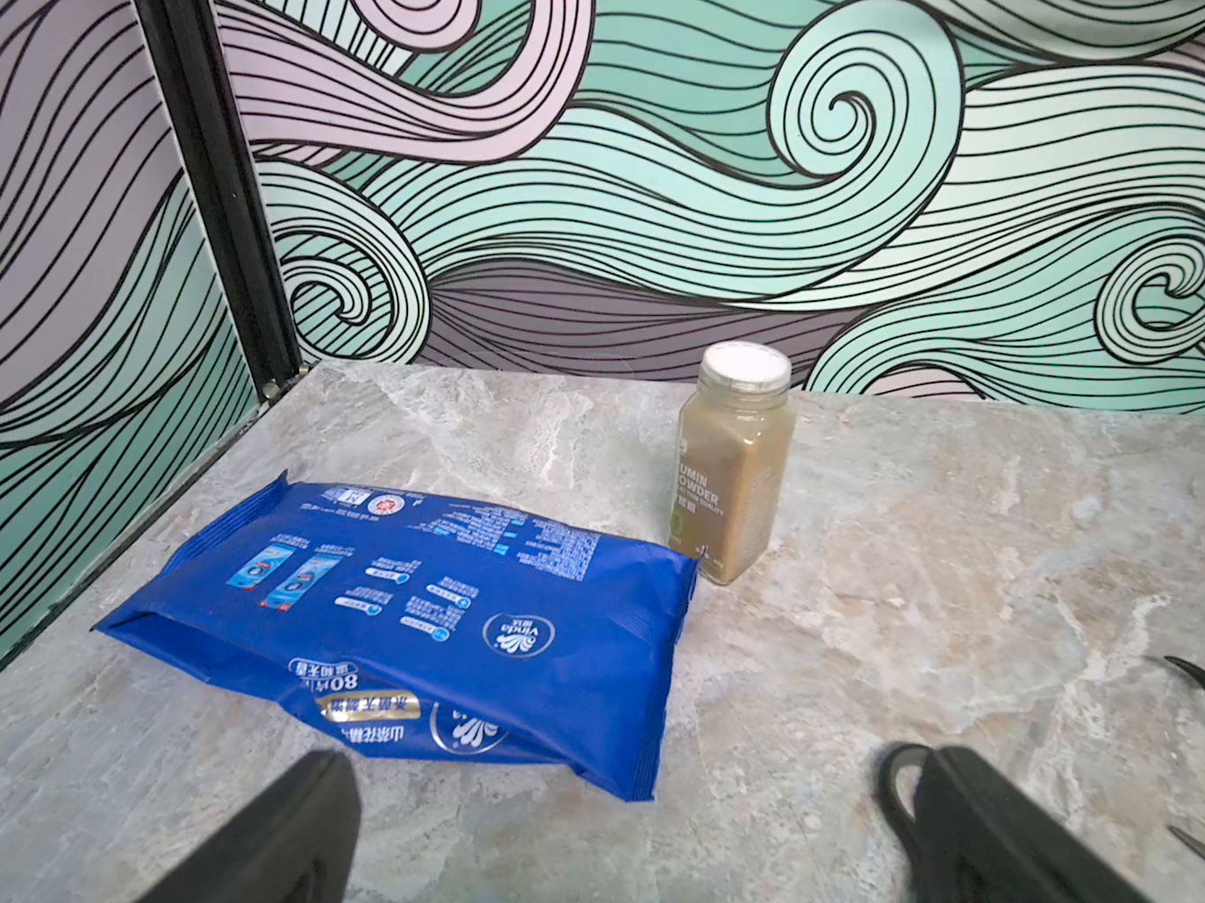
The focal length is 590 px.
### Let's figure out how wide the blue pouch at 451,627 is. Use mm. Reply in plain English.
In reality, the blue pouch at 451,627 is 118 millimeters wide.

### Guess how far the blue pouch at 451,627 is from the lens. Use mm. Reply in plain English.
From the lens, the blue pouch at 451,627 is about 229 millimeters away.

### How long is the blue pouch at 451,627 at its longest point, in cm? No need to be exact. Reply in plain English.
At full length, the blue pouch at 451,627 measures close to 22 centimeters.

